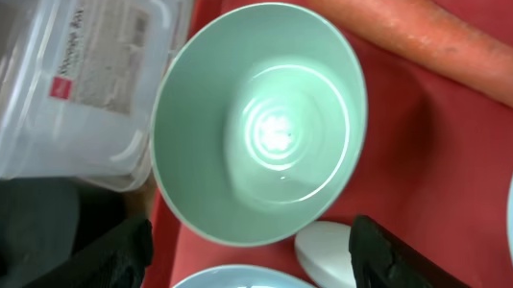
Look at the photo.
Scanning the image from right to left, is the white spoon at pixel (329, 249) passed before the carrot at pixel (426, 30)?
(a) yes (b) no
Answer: b
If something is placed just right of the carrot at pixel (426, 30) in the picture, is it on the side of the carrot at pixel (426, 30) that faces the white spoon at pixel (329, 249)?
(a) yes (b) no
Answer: b
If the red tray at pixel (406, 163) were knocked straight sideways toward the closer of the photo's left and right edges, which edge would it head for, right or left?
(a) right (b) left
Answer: a
